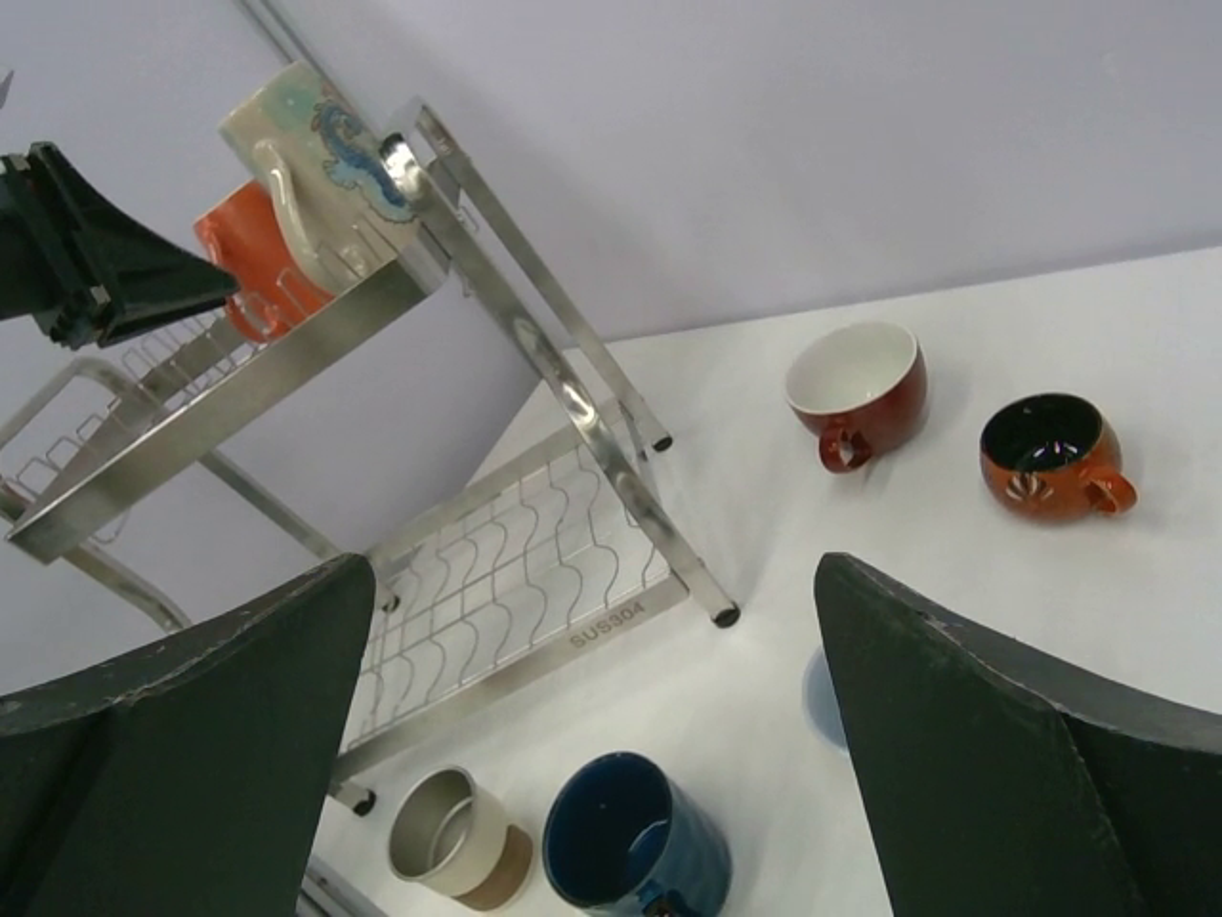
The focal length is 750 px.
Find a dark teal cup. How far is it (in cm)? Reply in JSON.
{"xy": [634, 849], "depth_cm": 48.9}
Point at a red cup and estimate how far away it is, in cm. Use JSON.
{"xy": [837, 386], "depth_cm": 65.3}
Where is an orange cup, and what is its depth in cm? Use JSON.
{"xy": [239, 230], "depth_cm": 52.6}
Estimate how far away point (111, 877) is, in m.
0.071
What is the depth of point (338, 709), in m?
0.130
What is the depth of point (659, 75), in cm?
71.3
